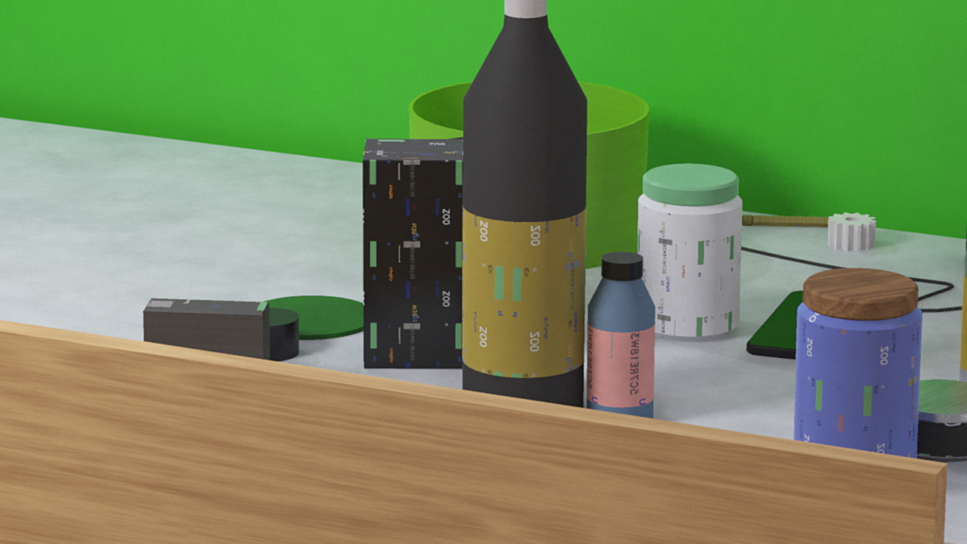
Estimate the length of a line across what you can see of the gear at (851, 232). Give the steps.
Real size ≈ 3.9 cm
Opposite edges: (828, 231), (874, 233)
Apparent size = √((874 − 828)² + (233 − 231)²) = 46 px
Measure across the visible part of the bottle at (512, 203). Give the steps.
Real size ≈ 8.7 cm
Opposite edges: (463, 203), (585, 204)
Apparent size = √((585 − 463)² + (204 − 203)²) = 122 px
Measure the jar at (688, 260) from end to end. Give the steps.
Real size ≈ 13.7 cm
Opposite edges: (687, 341), (691, 164)
Apparent size = √((691 − 687)² + (341 − 164)²) = 177 px
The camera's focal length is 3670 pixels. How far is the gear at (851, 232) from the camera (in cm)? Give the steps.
Distance = focal length × real size ÷ apparent size = 3670 × 3.9 ÷ 46 = 311.2 cm
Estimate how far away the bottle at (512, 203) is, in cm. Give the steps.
Distance = focal length × real size ÷ apparent size = 3670 × 8.7 ÷ 122 = 261.7 cm
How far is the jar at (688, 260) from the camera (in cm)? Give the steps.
Distance = focal length × real size ÷ apparent size = 3670 × 13.7 ÷ 177 = 284.1 cm
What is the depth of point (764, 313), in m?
2.894
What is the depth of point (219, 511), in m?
2.260
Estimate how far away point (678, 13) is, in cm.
318.5
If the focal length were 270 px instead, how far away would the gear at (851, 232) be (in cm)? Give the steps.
Distance = focal length × real size ÷ apparent size = 270 × 3.9 ÷ 46 = 22.9 cm
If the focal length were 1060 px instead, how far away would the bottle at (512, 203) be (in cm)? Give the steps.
Distance = focal length × real size ÷ apparent size = 1060 × 8.7 ÷ 122 = 75.6 cm
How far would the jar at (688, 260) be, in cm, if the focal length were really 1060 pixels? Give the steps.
Distance = focal length × real size ÷ apparent size = 1060 × 13.7 ÷ 177 = 82.0 cm
